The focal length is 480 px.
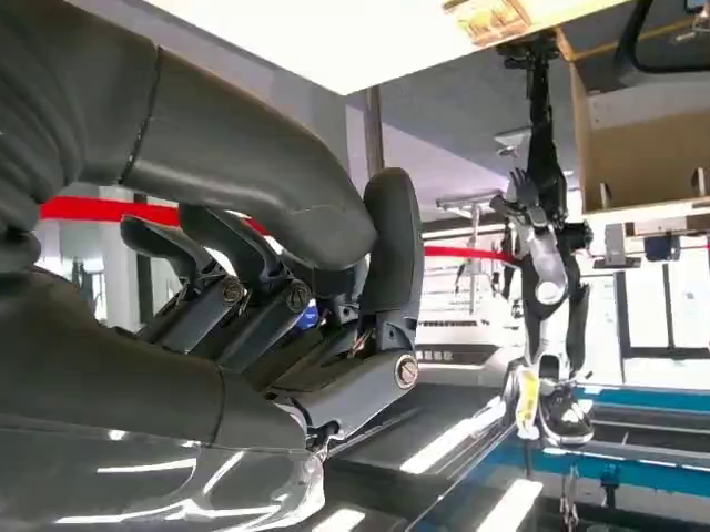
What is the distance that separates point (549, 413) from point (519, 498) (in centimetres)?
170.8

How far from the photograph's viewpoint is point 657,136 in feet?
7.73

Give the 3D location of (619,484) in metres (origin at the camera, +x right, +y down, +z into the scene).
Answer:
(2.205, 1.828, 3.865)

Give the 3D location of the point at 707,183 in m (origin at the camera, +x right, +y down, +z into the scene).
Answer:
(1.605, -0.378, 2.107)

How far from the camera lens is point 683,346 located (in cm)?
661.5

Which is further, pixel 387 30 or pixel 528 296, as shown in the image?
pixel 528 296

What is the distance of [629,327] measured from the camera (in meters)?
7.07

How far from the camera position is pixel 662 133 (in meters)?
2.35

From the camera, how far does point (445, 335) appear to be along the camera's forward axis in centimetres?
779.6

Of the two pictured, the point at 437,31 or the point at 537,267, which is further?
the point at 537,267

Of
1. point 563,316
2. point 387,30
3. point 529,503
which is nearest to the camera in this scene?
point 387,30

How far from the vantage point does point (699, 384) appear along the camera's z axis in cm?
650.0

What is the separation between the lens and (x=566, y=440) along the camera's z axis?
6.347 feet

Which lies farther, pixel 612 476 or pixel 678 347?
pixel 678 347

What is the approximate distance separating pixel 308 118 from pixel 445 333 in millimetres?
6745

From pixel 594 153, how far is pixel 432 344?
5.81 meters

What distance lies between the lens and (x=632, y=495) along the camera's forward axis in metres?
3.87

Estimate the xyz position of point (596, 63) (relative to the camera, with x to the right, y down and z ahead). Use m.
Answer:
(1.210, -1.017, 2.351)

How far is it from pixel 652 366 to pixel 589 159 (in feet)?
19.09

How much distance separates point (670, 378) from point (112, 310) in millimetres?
7210

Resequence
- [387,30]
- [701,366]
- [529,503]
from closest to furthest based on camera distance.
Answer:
1. [387,30]
2. [529,503]
3. [701,366]

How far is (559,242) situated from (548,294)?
0.808 ft

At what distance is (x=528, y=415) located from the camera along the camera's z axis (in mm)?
1972
